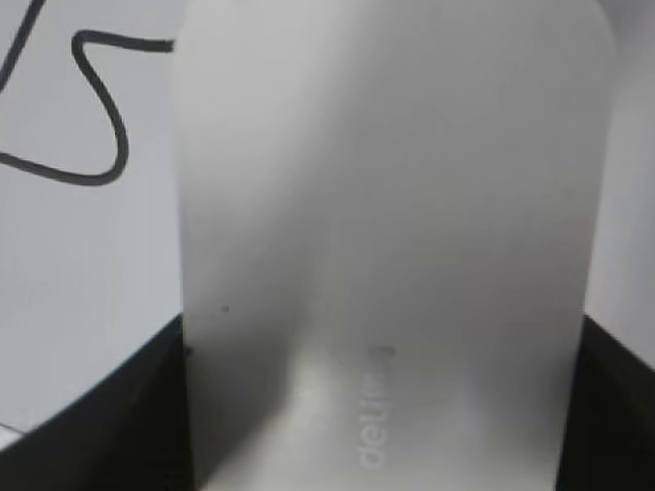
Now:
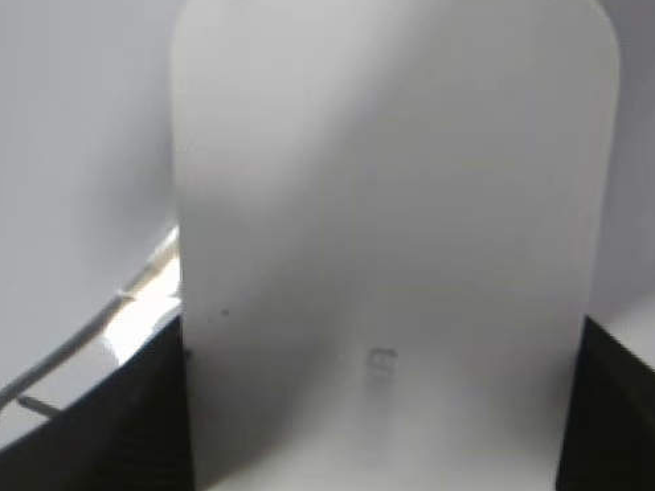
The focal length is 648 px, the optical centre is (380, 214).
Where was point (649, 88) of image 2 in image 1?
out of view
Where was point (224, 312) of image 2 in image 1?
moved
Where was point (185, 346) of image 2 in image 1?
on the gripper
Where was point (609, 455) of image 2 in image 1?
on the gripper
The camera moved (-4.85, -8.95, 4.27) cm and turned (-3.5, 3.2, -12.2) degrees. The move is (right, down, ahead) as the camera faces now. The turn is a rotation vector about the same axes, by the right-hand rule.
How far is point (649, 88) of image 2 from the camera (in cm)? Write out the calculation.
Match in image 1: out of view, so can't triangulate
Depth by eye ≈ 12.5 cm
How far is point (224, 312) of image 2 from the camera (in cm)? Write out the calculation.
Match in image 1: it moved, so can't triangulate
Depth by eye ≈ 10.3 cm
